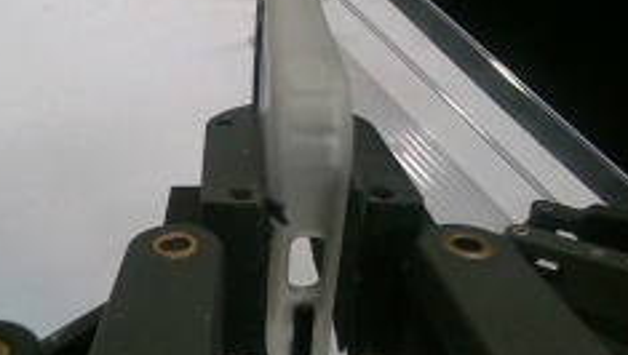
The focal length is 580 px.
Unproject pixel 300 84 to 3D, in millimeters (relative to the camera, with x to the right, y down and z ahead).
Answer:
(-2, -14, 88)

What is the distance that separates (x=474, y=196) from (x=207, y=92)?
19.9 cm

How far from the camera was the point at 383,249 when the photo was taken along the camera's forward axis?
0.270 feet

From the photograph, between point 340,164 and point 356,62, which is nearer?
point 340,164

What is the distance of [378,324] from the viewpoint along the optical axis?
0.086m

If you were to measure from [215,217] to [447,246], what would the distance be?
0.031 meters

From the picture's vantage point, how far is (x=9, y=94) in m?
0.265

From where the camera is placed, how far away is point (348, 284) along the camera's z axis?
87 millimetres

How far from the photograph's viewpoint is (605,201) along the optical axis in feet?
1.255

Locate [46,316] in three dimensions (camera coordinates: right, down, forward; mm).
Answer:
(-100, 52, 207)

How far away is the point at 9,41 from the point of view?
0.288m

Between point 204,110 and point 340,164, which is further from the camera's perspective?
point 204,110

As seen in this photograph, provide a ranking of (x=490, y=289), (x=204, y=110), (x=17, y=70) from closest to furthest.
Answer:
(x=490, y=289)
(x=17, y=70)
(x=204, y=110)

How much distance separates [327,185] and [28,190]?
0.639 feet

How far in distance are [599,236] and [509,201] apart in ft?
0.673

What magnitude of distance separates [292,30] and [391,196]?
0.121 feet

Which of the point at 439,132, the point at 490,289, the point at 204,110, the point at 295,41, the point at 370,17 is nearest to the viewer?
the point at 490,289

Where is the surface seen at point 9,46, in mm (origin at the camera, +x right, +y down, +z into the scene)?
(-161, -70, 285)

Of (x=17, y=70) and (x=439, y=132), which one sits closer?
(x=17, y=70)

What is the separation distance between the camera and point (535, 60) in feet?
3.084

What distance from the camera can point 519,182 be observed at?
46.4 centimetres

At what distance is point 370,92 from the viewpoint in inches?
17.51
